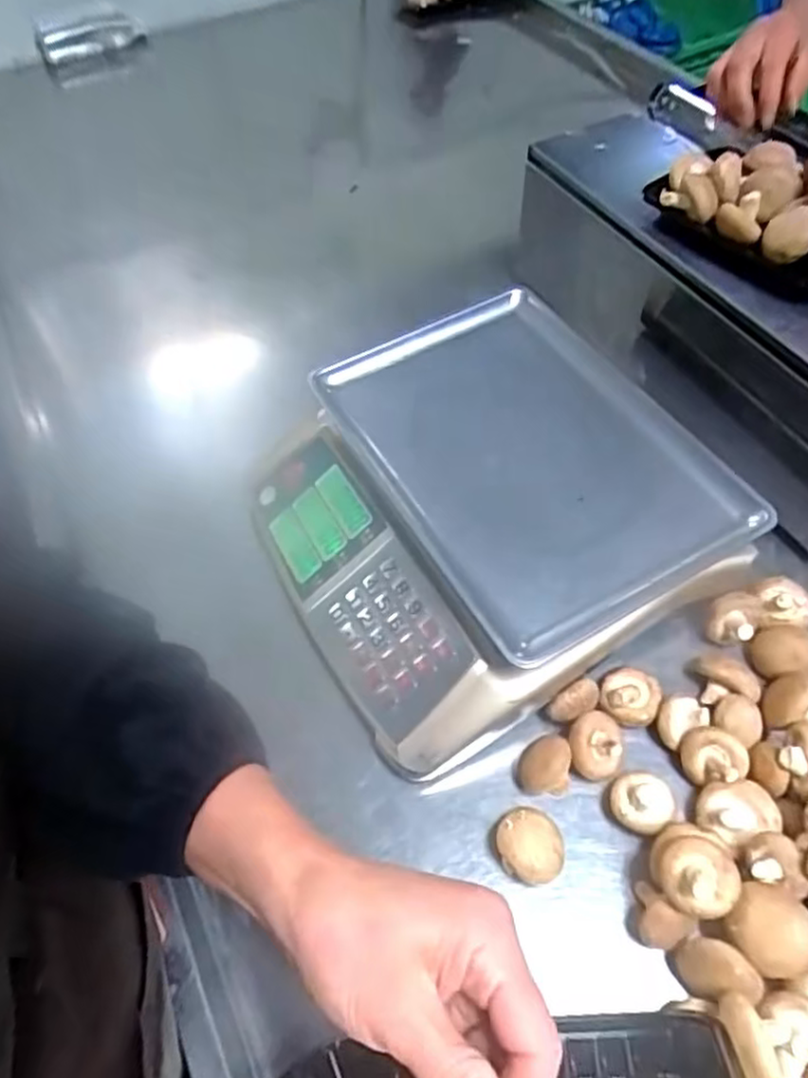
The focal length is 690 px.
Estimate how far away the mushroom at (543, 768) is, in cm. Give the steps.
Endpoints: (544, 735), (544, 794)
True size ≈ 4.4 cm
Apparent size = 794 − 735 = 59 px
Depth = focal length × true size / apparent size = 690 × 4.4 / 59 = 51.5 cm
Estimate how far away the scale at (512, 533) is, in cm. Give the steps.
Endpoints: (377, 752), (764, 500)
True size ≈ 39.4 cm
Apparent size = √((764 − 377)² + (752 − 500)²) = 462 px
Depth = focal length × true size / apparent size = 690 × 39.4 / 462 = 58.8 cm
